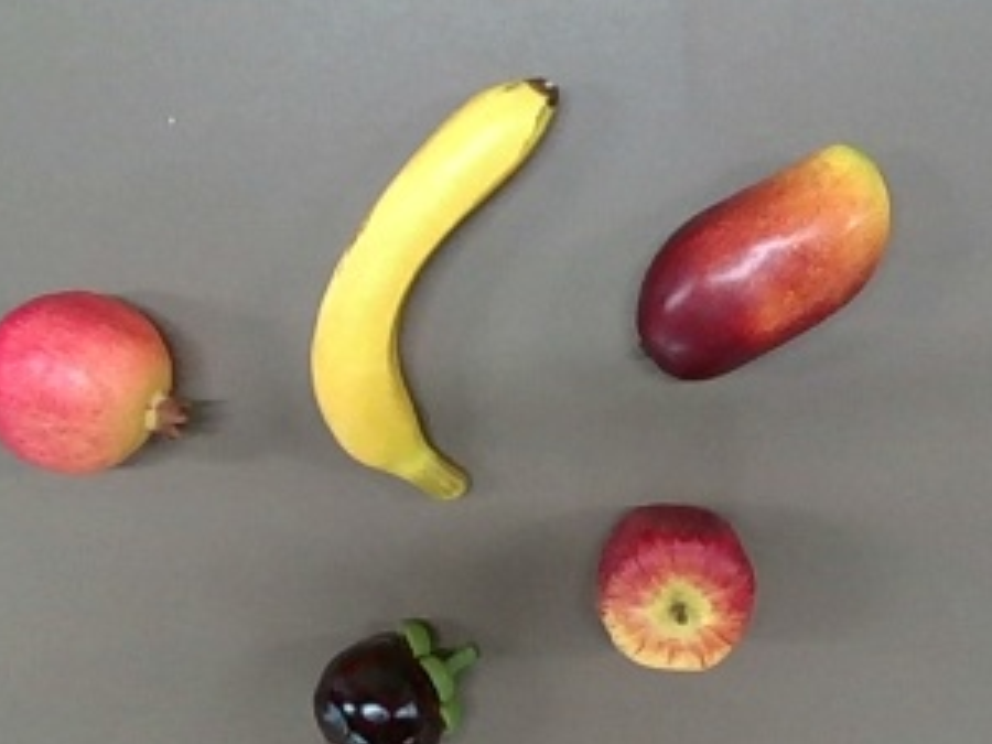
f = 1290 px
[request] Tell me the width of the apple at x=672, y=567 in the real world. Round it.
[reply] It measures about 7 cm.
